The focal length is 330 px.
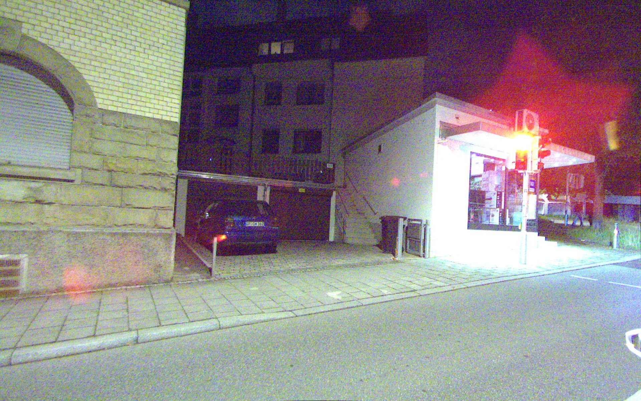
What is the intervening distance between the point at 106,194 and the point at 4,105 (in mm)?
1729

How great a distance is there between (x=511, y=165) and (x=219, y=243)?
7.61m

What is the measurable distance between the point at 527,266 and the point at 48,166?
968 centimetres

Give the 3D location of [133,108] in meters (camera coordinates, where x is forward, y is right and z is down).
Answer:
(5.28, -3.05, -1.47)

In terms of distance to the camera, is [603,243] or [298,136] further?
[298,136]

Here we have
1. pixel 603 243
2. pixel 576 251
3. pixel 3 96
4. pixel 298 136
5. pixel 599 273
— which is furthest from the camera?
pixel 298 136

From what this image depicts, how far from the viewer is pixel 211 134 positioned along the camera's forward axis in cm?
1941

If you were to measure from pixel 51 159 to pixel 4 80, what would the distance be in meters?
1.18

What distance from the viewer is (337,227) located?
1324 centimetres

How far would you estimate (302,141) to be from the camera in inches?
799

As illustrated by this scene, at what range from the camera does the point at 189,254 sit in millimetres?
7843

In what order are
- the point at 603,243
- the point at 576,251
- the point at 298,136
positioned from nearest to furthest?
the point at 576,251
the point at 603,243
the point at 298,136

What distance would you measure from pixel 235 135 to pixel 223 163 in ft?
24.1

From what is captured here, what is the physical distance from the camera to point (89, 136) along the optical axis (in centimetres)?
506

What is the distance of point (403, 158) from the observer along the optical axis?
10462mm

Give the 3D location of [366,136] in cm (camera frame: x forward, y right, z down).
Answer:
(1385, 182, -268)

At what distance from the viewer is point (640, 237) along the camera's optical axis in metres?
12.3

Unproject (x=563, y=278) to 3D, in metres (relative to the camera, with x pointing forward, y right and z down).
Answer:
(6.94, 5.08, 1.53)

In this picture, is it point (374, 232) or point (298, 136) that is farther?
point (298, 136)

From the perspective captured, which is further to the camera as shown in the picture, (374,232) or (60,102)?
(374,232)

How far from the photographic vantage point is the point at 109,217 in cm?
521

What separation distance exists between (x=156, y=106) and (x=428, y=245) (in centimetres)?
713

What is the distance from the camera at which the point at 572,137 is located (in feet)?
50.0
